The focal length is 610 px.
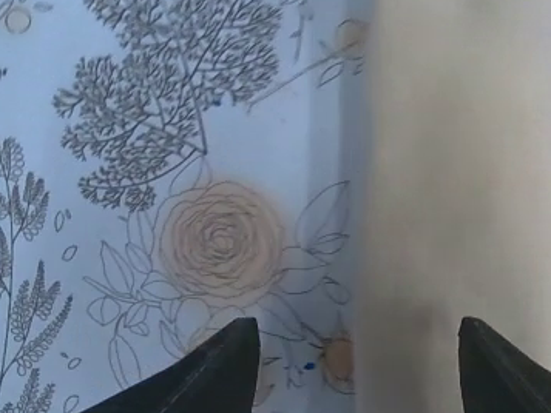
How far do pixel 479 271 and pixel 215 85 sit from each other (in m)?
0.10

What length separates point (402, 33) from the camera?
16.1 cm

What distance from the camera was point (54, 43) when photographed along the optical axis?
200mm

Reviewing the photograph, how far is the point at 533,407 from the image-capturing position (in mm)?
83

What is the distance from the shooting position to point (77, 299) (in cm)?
19.7

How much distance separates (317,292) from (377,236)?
4.2 cm

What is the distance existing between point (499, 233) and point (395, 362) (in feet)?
0.15

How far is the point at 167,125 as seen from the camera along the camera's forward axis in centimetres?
19.8

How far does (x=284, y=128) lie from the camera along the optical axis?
197 millimetres

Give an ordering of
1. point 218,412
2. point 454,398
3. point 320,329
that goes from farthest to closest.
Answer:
point 320,329 > point 454,398 > point 218,412

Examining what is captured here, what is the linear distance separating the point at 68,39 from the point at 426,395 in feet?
0.49

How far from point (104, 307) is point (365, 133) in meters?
0.10

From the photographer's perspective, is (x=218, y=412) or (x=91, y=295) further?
(x=91, y=295)

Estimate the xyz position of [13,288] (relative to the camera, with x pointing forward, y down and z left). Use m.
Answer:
(0.198, 0.026, 0.080)

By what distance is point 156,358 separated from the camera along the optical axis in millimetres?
196

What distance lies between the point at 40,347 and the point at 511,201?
14.9 centimetres

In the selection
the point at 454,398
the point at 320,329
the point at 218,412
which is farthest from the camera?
the point at 320,329

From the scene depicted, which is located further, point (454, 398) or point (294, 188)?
point (294, 188)

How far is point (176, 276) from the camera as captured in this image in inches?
7.76

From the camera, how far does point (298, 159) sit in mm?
197

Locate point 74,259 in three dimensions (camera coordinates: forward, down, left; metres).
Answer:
(0.198, 0.017, 0.062)

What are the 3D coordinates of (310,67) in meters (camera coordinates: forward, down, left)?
(0.198, -0.044, -0.012)

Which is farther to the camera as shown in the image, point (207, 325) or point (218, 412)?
point (207, 325)
